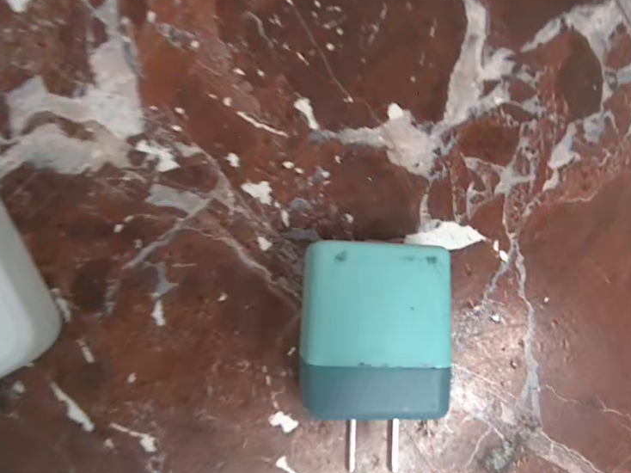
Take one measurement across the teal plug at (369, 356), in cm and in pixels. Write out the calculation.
True size ≈ 4.2 cm
Edges: (300, 356), (450, 356)
Apparent size = 450 − 300 = 150 px
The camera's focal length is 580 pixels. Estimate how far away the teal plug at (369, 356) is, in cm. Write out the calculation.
Depth = focal length × true size / apparent size = 580 × 4.2 / 150 = 16.2 cm
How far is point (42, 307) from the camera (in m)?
0.157
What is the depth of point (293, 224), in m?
0.184
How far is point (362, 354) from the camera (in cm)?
15.9
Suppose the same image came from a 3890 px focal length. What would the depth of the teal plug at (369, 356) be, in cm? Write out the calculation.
Depth = focal length × true size / apparent size = 3890 × 4.2 / 150 = 108.9 cm
